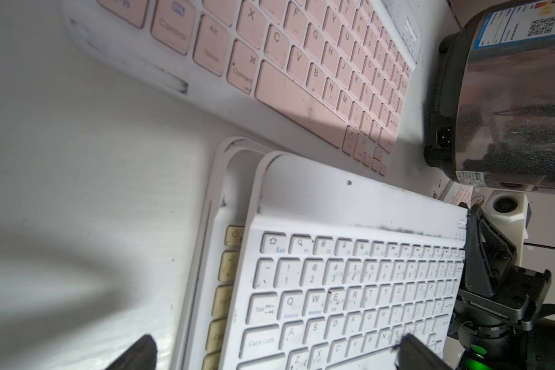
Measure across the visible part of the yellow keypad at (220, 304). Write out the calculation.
Physical size ~ 1.6 cm
Opposite edges: (218, 317), (225, 285)
Size in pixels = sqrt((225 - 218)**2 + (317 - 285)**2) = 33 px
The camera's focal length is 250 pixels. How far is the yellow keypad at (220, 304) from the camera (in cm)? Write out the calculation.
Distance from the camera = focal length * physical size / size in pixels = 250 * 1.6 / 33 = 12.1 cm
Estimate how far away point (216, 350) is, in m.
0.122
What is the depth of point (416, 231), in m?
0.184
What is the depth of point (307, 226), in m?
0.127
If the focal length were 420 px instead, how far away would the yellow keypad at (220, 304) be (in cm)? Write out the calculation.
Distance from the camera = focal length * physical size / size in pixels = 420 * 1.6 / 33 = 20.4 cm
